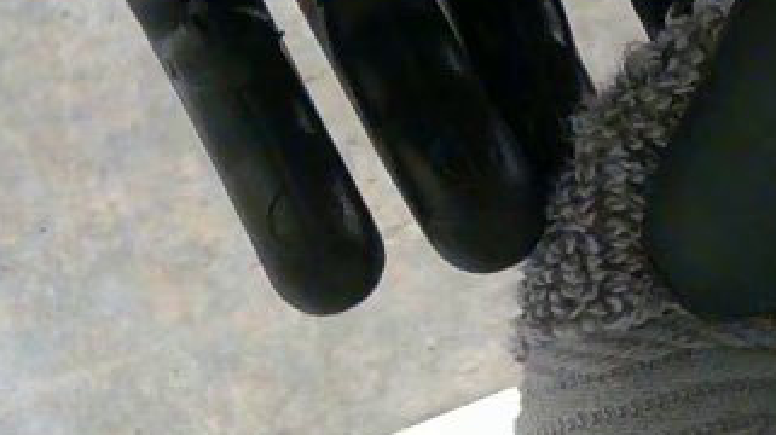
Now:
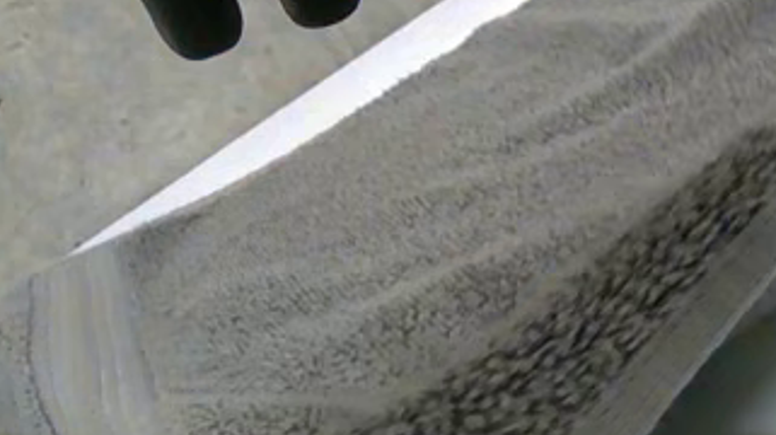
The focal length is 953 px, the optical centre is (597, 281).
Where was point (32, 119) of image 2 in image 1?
[360, 331]
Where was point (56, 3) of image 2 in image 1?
[411, 240]
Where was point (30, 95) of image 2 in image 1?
[365, 311]
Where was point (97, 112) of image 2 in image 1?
[413, 336]
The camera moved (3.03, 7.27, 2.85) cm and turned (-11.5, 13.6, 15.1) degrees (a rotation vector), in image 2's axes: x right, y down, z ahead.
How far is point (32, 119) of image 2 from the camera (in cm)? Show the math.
Same point in image 1: (360, 331)
Lens distortion: small
With the camera's turn undone = (360, 331) rotated by (11.5, -13.6, -15.1) degrees = (98, 234)
Disparity in y = 234 - 119 = 115 px
Pixels from centre = 234 - 281 = -47 px
Depth = (focal length * move down - pixels from centre * move ahead) / disparity = (953 * 7.27 - (-47) * 2.85) / 115 = (6928.31 - (-133.95)) / 115 = 7062.26 / 115 = 61.4 cm
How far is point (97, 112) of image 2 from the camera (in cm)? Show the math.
Same point in image 1: (413, 336)
Lens distortion: small
With the camera's turn undone = (413, 336) rotated by (11.5, -13.6, -15.1) degrees = (160, 224)
Disparity in y = 224 - 112 = 112 px
Pixels from centre = 224 - 281 = -57 px
Depth = (focal length * move down - pixels from centre * move ahead) / disparity = (953 * 7.27 - (-57) * 2.85) / 112 = (6928.31 - (-162.45)) / 112 = 7090.76 / 112 = 63.3 cm
